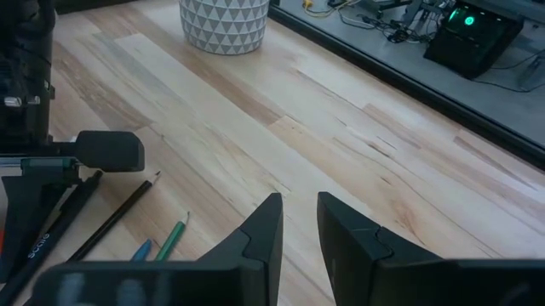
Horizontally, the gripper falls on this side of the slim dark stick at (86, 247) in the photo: right
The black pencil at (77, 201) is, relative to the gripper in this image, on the left.
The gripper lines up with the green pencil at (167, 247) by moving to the left.
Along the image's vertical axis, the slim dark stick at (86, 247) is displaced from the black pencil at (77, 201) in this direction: down.
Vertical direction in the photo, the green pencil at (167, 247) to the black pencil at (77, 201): up.
